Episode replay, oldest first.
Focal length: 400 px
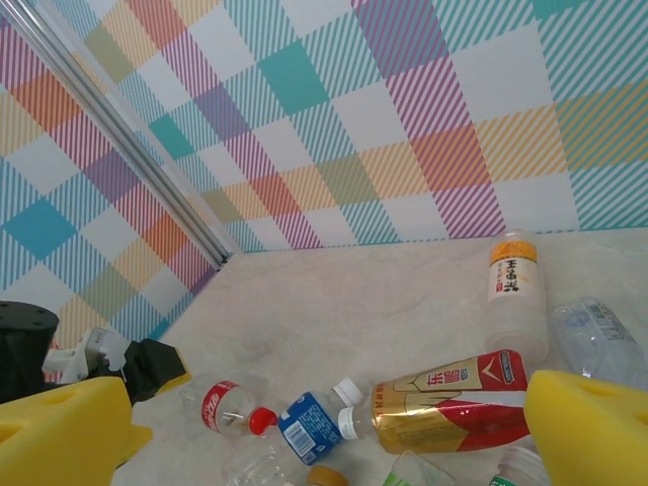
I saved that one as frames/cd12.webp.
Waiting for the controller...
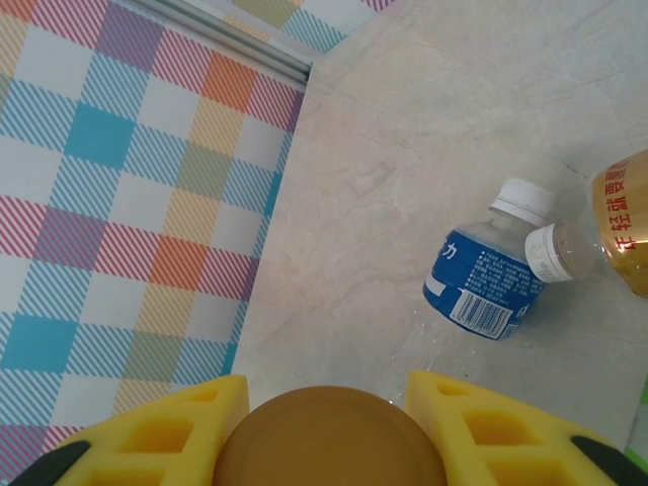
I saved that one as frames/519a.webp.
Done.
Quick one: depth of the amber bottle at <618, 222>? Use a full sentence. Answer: The camera depth at the amber bottle at <618, 222> is 0.158 metres.
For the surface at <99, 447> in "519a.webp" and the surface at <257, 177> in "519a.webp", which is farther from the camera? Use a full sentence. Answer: Of the surface at <99, 447> in "519a.webp" and the surface at <257, 177> in "519a.webp", the camera is farther from the surface at <257, 177> in "519a.webp".
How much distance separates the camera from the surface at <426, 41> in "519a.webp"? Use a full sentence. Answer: The distance between the lens and the surface at <426, 41> in "519a.webp" is 0.422 metres.
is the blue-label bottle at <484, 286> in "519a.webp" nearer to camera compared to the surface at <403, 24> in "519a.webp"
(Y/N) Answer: Y
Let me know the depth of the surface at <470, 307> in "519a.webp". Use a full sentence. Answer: Along the camera's viewing axis, the surface at <470, 307> in "519a.webp" is 0.219 metres out.
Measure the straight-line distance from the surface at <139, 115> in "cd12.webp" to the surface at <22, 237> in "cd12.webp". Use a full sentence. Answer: Taking depth into account, the surface at <139, 115> in "cd12.webp" and the surface at <22, 237> in "cd12.webp" are 0.314 metres apart.
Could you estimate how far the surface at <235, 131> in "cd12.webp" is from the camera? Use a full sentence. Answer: The camera depth at the surface at <235, 131> in "cd12.webp" is 0.695 metres.
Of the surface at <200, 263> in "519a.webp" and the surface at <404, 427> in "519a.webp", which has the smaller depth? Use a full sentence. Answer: Of the surface at <200, 263> in "519a.webp" and the surface at <404, 427> in "519a.webp", the lower depth value goes to the surface at <404, 427> in "519a.webp".
